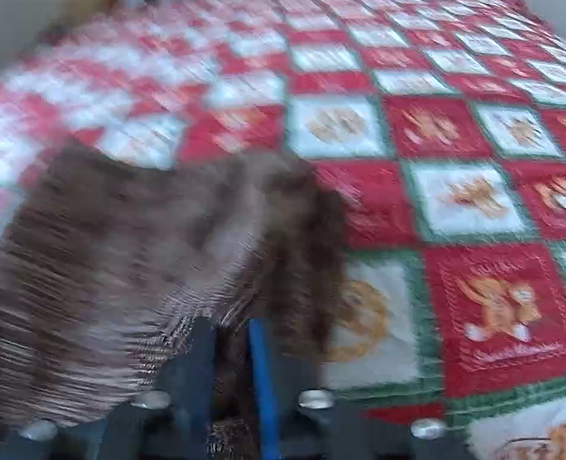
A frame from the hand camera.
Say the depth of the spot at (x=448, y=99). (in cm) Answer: 34.1
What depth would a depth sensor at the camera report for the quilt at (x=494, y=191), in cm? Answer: 23.8
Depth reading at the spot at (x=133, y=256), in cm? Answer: 17.8
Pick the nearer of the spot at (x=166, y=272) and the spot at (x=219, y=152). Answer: spot at (x=166, y=272)
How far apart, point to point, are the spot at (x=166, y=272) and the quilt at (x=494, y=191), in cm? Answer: 22.8
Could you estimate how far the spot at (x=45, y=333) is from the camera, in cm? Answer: 15.0
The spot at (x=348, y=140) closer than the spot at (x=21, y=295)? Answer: no
